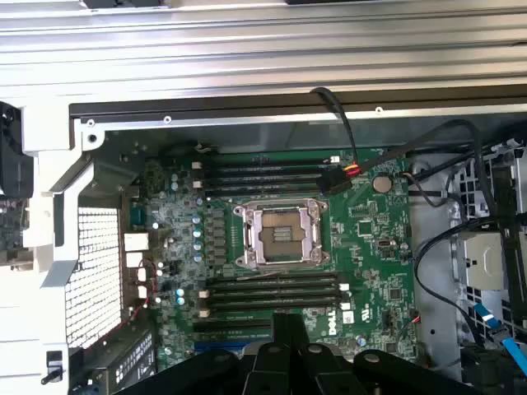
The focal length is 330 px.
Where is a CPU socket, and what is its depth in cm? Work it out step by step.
Pixel: (282, 226)
Opposite edges: (244, 235), (320, 233)
Size in pixels = √((320 - 244)² + (235 - 233)²) = 76 px
Real size ≈ 8.5 cm
Depth = focal length · real size / size in pixels = 330 · 8.5 / 76 = 36.9 cm
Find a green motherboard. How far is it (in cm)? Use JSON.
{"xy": [251, 244], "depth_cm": 35.8}
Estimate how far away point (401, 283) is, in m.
0.360
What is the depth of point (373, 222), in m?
0.364
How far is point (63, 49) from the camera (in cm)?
38.6
